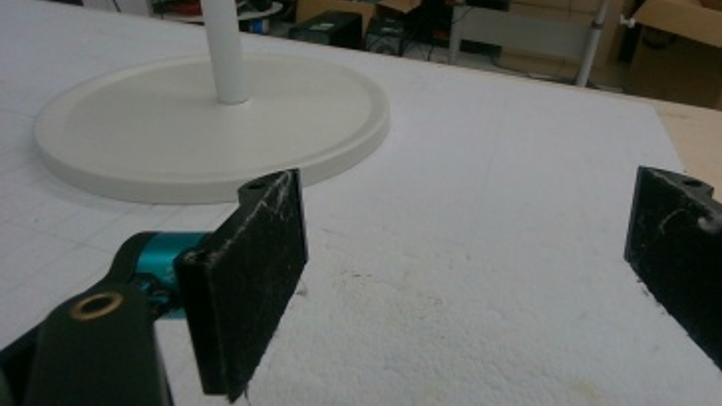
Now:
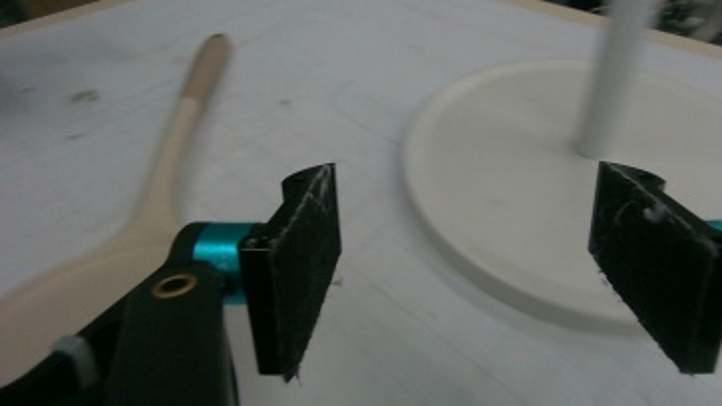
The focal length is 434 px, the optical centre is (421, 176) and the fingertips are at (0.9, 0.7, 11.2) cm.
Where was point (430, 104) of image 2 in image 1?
[82, 86]
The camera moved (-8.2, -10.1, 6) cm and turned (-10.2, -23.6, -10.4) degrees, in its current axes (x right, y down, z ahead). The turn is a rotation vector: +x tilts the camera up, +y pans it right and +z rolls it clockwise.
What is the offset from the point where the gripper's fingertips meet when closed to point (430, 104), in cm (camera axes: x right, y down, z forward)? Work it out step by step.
Same point in image 1: (82, 86)
Lens distortion: small
With the camera's turn undone = (82, 86) rotated by (10.2, 23.6, 10.4) degrees = (322, -12)
Disparity in y = -12 - 104 = -116 px
Pixels from centre = -12 - 176 = -188 px
Depth = (focal length * move down - pixels from centre * move ahead) / disparity = (434 * (-10.1) - (-188) * 6) / (-116) = (-4383.4 - (-1128)) / (-116) = -3255.4 / (-116) = 28.1 cm
Right of the camera = (x - centre x) * depth / focal length = (430 - 421) * 28.1 / 434 = 0.6 cm
Down from the camera = (y - centre y) * depth / focal length = (104 - 176) * 28.1 / 434 = -4.7 cm
Offset = (right, down, depth) - fingertips = (0.6, -4.7, 28.1) - (0.9, 0.7, 11.2) = (-0.3, -5.4, 16.9) cm
Between the fingers? no
